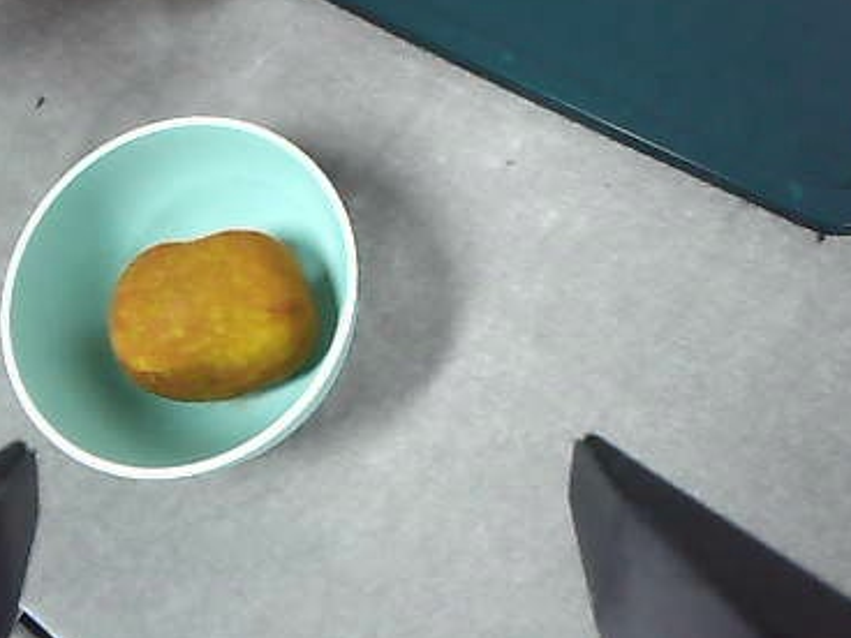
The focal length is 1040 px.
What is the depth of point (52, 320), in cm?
35.9
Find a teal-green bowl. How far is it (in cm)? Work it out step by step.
Position in the image: (179, 179)
Edge pixels: (179, 119), (179, 475)
Size in pixels = 475 − 119 = 356 px
True size ≈ 11.9 cm
Depth = focal length × true size ÷ size in pixels = 1040 × 11.9 ÷ 356 = 34.8 cm
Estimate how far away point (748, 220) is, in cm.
34.6
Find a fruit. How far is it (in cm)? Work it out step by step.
Position in the image: (216, 320)
Edge pixels: (109, 338), (311, 298)
Size in pixels = √((311 − 109)² + (338 − 298)²) = 206 px
True size ≈ 6.9 cm
Depth = focal length × true size ÷ size in pixels = 1040 × 6.9 ÷ 206 = 34.8 cm
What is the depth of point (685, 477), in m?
0.323
